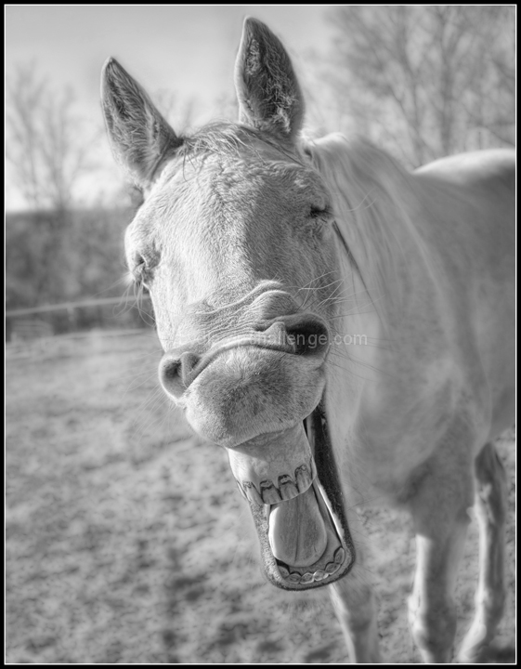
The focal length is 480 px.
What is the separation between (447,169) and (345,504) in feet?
9.61

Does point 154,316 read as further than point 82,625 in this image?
No

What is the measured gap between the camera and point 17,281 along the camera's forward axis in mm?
19047

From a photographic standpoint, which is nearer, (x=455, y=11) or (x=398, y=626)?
(x=398, y=626)

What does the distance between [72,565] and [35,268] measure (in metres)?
17.3

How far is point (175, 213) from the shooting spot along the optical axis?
1.69m

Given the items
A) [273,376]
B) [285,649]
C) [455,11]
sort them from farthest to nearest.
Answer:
[455,11]
[285,649]
[273,376]

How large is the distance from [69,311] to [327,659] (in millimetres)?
15040

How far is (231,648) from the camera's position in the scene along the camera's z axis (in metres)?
3.37

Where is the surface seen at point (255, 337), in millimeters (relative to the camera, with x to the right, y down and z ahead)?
(-12, 9, 1298)

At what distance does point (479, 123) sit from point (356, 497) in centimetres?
1008

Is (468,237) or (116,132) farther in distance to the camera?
(468,237)

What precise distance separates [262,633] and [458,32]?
1191 centimetres

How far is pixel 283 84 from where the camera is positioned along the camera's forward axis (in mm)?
1960

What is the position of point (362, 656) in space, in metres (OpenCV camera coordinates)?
(0.57, 1.79, 2.70)

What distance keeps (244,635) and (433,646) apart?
151 centimetres

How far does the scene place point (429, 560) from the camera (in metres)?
2.40

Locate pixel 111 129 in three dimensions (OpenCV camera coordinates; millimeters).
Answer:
(-628, -866, 2049)

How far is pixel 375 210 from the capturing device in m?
2.50

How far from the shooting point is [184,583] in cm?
409

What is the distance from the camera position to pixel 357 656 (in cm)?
271

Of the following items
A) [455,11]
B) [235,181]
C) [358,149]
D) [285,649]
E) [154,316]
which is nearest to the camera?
[235,181]

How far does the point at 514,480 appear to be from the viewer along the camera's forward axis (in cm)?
502
